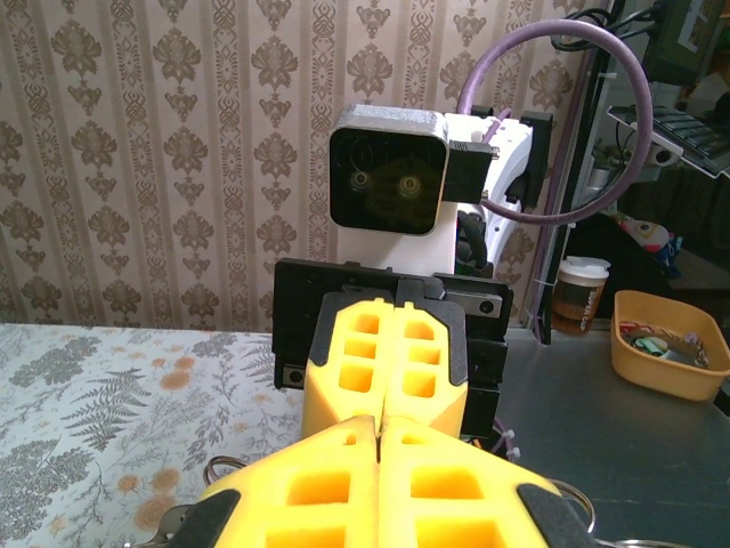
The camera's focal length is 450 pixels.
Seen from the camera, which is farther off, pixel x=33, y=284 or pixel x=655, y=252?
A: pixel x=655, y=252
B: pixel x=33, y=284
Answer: A
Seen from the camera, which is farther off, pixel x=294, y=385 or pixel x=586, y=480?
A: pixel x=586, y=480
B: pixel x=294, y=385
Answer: A
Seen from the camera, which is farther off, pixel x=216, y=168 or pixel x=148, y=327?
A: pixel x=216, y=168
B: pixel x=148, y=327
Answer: B
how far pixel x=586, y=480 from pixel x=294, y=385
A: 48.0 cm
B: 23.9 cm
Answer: A
